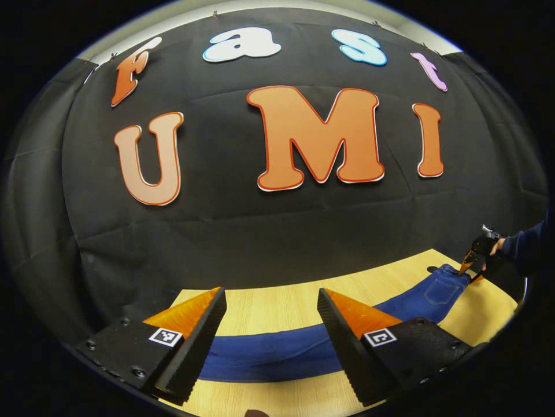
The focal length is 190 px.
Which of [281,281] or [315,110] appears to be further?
[281,281]

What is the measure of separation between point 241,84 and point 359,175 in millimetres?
328

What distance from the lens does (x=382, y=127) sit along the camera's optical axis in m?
0.334

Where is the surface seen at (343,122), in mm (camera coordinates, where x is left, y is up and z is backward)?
(-137, 203, -330)

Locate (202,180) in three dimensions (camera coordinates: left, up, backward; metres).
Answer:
(0.152, 0.066, -0.351)

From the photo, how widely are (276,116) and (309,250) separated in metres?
0.333

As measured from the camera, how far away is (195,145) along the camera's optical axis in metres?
0.329

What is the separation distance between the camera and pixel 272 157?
341mm

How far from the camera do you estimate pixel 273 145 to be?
0.333 metres

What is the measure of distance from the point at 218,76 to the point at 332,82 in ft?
0.801

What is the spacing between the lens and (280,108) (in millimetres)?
311

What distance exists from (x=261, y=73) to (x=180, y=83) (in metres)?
0.184

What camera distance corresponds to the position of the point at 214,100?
302mm

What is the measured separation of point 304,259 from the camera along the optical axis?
419 millimetres

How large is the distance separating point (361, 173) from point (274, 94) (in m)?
0.257

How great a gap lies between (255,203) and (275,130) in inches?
6.72

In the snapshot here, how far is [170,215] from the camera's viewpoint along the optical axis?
363mm

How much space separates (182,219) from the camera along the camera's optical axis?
36.8cm

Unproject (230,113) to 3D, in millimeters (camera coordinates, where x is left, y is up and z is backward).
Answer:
(92, 213, -314)
